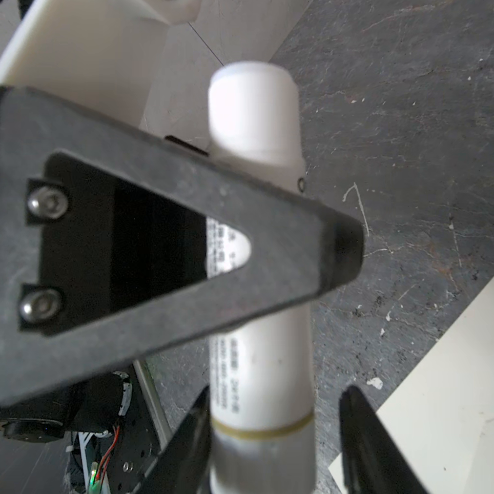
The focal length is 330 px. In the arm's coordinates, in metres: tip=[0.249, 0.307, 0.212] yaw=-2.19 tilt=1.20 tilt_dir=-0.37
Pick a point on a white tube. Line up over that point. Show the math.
White tube: pixel (261, 356)
Spot straight below the gripper: (277, 399)
Error right in the picture ≈ 0.015 m (as if seen from straight overhead; perspective puts the point's pixel left of the landing spot)
Error up in the picture ≈ 0.002 m
Picture right, in the arm's axes = (cos(yaw), sin(yaw)) = (cos(-2.19), sin(-2.19)) = (-0.580, -0.814)
Picture up, in the arm's axes = (-sin(yaw), cos(yaw)) = (0.814, -0.580)
Move = error right × picture right + error up × picture up = 0.015 × (-0.580, -0.814) + 0.002 × (0.814, -0.580) = (-0.007, -0.013) m
Target = tip + move = (0.249, 0.307) + (-0.007, -0.013) = (0.242, 0.294) m
Length of the move = √((-0.007)² + (-0.013)²) = 0.015 m
Lined up already (within 0.02 m)? 0.015 < 0.02, so yes
